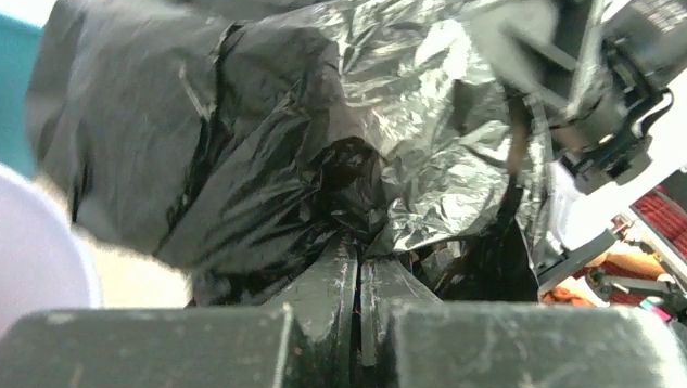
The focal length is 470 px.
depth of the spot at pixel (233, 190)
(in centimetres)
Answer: Around 13.2 centimetres.
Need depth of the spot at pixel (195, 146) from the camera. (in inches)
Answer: Around 5.3 inches.
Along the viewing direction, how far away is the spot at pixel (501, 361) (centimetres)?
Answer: About 3.2 centimetres.
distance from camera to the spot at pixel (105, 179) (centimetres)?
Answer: Maybe 14.6 centimetres.
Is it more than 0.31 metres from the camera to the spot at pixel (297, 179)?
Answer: No
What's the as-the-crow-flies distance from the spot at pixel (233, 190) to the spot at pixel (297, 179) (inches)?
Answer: I'd say 0.8 inches.
